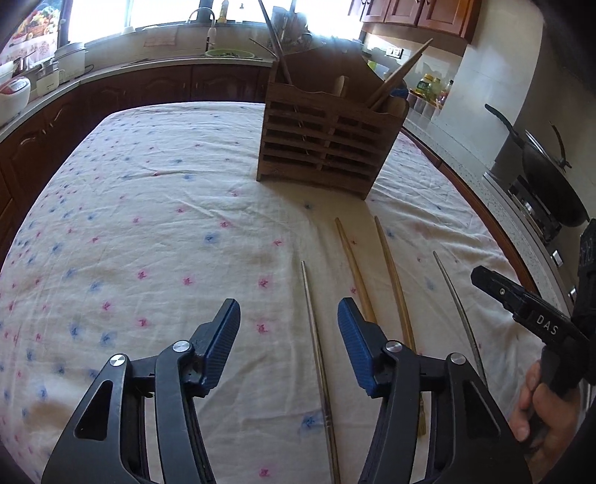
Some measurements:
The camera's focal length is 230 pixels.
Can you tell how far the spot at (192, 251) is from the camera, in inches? About 7 inches from the camera.
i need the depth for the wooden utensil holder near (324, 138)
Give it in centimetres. Looks like 22 centimetres.
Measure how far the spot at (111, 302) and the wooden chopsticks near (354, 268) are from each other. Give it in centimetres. Around 20 centimetres, point to point.
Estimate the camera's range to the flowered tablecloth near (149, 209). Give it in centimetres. Roughly 20 centimetres.
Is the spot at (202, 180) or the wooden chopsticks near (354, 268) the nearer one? The wooden chopsticks near (354, 268) is closer.
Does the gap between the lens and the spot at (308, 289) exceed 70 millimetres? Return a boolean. True
